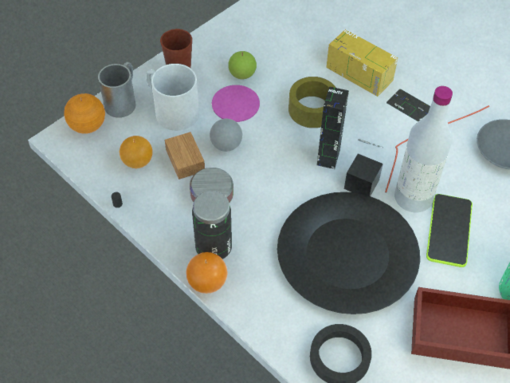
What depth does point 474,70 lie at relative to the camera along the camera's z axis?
5.936 feet

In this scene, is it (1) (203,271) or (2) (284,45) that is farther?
(2) (284,45)

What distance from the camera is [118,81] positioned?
172.3 cm

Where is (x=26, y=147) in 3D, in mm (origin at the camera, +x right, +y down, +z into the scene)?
(-705, -137, 2515)

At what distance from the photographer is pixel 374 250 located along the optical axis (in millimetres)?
1529

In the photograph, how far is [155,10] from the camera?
9.448 ft

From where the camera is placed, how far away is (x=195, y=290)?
1453mm

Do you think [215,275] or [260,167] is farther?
[260,167]

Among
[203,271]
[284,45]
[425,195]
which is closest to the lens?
[203,271]

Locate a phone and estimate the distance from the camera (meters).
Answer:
(449, 230), 1.550 meters

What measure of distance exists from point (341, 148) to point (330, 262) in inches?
10.93

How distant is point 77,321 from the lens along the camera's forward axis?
2.169m

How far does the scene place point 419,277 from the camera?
4.922ft

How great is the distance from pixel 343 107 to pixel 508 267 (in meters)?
0.410

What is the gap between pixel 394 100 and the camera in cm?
175.3

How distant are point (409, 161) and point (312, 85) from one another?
342 mm

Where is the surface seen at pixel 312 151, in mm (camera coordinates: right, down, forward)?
(119, -83, 1672)

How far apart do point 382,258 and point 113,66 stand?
676mm
